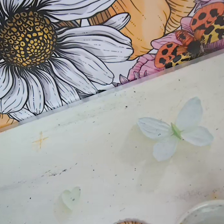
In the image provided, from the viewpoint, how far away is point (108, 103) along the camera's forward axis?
405mm

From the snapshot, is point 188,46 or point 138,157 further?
point 188,46

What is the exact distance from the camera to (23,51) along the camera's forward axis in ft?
1.23

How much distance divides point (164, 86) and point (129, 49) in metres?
0.08

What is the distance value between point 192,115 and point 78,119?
205 millimetres

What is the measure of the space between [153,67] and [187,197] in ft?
0.79

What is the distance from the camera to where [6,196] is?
0.38m

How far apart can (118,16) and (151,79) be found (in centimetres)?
11.5

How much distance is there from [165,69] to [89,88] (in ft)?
0.50

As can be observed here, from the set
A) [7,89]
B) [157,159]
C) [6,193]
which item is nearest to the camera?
[157,159]

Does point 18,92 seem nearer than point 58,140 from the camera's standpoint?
No

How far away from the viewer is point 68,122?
41.6 centimetres

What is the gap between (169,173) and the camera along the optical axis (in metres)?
0.29

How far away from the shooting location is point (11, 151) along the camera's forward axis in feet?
1.42

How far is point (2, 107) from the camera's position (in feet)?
1.53

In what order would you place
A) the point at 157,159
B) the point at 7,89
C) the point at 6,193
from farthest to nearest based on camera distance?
the point at 7,89 → the point at 6,193 → the point at 157,159

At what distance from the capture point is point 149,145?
327 mm

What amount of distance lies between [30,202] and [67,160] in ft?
0.28

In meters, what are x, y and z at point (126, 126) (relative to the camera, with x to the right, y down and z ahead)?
(0.025, 0.025, 0.362)

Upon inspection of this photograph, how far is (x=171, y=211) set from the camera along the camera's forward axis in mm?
262

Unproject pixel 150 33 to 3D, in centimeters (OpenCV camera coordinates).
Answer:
(6.4, -11.8, 36.8)

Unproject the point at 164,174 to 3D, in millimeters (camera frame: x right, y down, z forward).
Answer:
(74, 84, 293)

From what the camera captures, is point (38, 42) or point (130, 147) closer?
point (130, 147)
